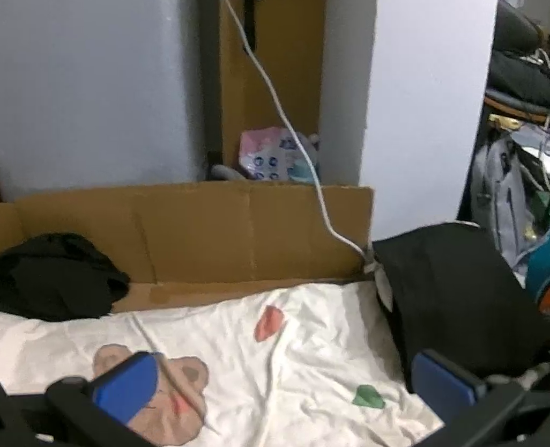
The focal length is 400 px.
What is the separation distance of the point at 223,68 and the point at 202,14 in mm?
150

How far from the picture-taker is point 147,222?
0.743 metres

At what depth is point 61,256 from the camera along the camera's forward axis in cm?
70.6

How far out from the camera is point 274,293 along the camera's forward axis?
0.748 m

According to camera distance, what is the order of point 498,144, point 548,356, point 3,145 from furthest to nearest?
point 498,144
point 3,145
point 548,356

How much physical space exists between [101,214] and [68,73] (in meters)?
0.287

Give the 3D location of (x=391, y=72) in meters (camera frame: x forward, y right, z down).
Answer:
(0.615, 0.193, -0.258)

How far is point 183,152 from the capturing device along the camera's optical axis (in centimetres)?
76.2

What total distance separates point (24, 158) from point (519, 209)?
1156 millimetres

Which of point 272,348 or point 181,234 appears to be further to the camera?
point 181,234

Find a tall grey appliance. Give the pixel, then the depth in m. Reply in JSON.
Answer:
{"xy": [84, 54], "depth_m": 0.615}

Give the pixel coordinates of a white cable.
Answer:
(283, 118)

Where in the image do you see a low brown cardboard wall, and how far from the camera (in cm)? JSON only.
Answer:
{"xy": [191, 225], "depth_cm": 74.8}

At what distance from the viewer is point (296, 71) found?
90.5 cm

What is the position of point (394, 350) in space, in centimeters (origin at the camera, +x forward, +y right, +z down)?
(63.8, 20.8, 21.8)

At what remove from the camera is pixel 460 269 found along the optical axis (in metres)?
0.664

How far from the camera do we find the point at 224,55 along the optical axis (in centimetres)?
87.1

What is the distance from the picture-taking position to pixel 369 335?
2.198 feet

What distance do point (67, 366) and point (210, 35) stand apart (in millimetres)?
790

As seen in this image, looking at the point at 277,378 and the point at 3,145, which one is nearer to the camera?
the point at 277,378
